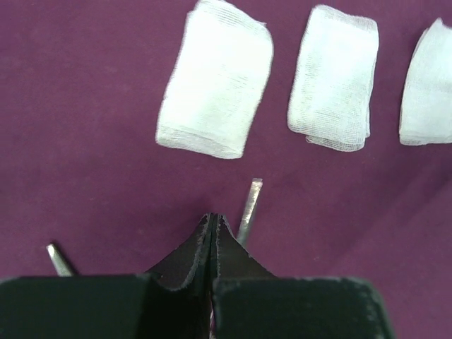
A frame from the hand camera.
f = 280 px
the small white packet @ (217, 84) forward separation from the jaw tips along the tool axis	0.05 m
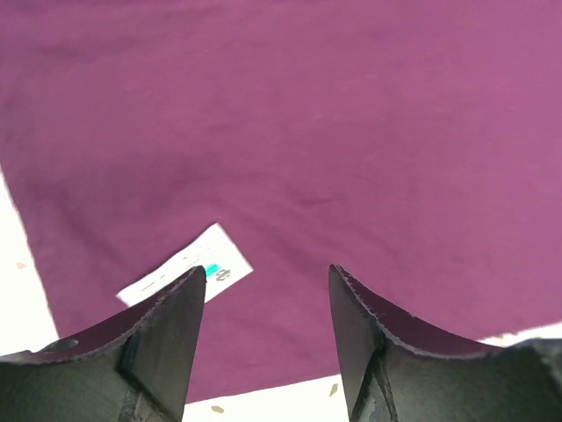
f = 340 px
the cloth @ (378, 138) forward separation from the jaw tips along the tool axis	0.14 m
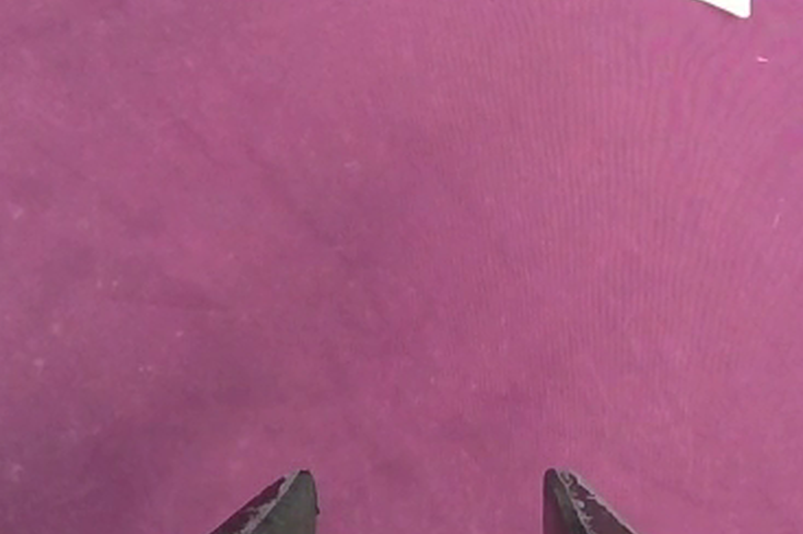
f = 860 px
the cloth @ (208, 165) forward separation from the jaw tips along the tool axis	0.11 m
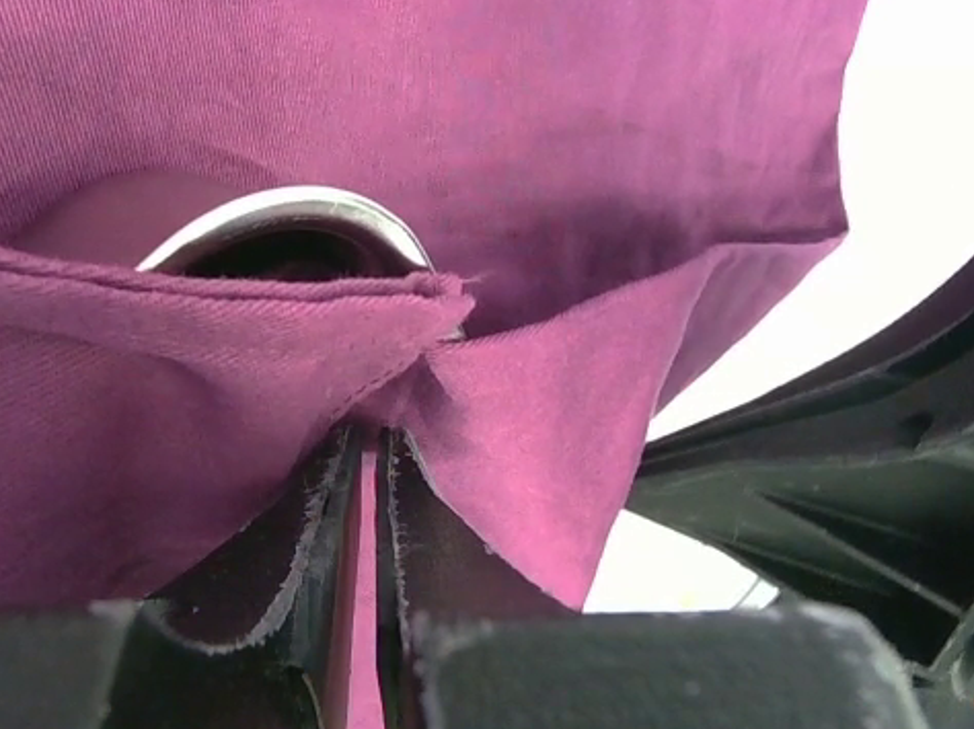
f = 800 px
the cloth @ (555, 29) forward separation from the jaw tips along the tool axis	0.09 m
